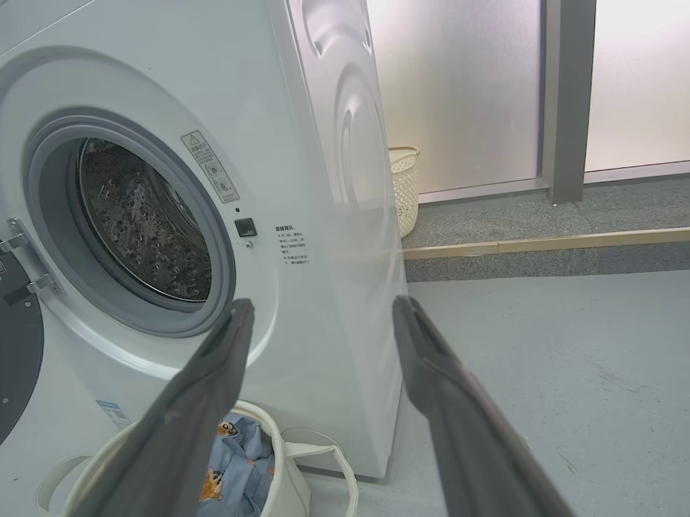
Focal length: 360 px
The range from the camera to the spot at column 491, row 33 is 1.08 meters.
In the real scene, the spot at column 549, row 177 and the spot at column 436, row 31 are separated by 0.59 meters, point to point.
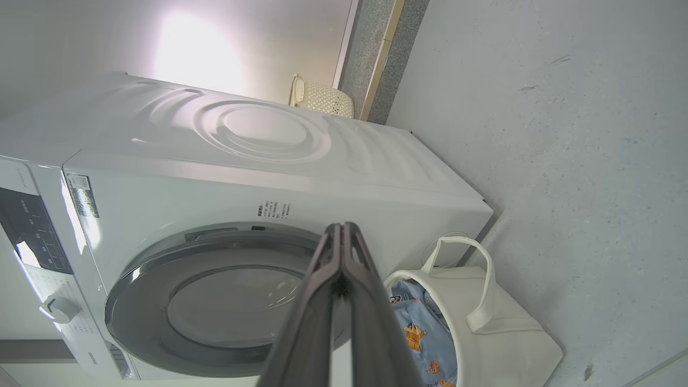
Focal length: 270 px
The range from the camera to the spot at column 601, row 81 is 0.41 meters.
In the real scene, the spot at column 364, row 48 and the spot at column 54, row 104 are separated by 1.01 meters, point to point.
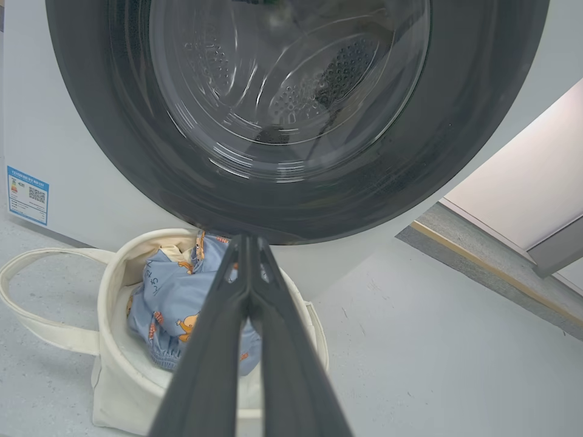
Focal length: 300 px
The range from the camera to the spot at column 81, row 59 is 0.30 meters.
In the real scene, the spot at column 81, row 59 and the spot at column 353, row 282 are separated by 0.90 meters, point to point.
